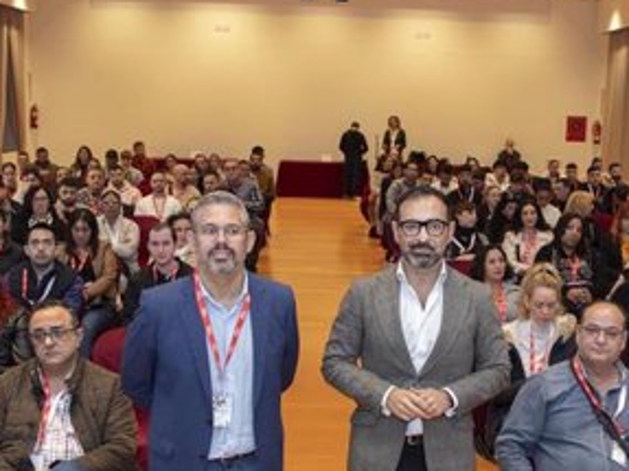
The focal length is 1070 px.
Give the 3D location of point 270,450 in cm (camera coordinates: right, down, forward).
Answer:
(-13, 67, 328)

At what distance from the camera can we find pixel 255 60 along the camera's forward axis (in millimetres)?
21804

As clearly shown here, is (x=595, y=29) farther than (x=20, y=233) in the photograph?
Yes

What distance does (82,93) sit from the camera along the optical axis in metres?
21.5

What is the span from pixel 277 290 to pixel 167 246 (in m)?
3.44

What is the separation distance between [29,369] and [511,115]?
62.0 ft

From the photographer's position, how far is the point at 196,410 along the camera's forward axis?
3.17 m

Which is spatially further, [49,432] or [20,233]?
[20,233]

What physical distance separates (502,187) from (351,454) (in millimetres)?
9557

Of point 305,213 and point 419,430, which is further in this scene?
point 305,213

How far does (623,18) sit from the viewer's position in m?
18.8

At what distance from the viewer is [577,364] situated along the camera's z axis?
12.5 feet

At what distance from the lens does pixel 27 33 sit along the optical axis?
21032mm

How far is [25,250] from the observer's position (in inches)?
256

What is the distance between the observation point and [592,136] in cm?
2181

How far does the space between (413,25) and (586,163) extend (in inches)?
178

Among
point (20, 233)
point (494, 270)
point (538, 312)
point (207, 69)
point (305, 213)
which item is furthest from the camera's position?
point (207, 69)

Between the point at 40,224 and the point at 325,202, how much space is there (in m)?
14.2

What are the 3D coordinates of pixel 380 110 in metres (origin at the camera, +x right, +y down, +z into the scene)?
(1.36, -2.53, 21.99)

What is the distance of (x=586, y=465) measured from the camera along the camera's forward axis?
3670 mm

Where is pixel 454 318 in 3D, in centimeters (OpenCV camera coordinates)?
(44, 26, 332)

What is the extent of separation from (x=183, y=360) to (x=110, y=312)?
3.74 m

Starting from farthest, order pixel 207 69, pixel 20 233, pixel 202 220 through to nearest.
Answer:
pixel 207 69 → pixel 20 233 → pixel 202 220
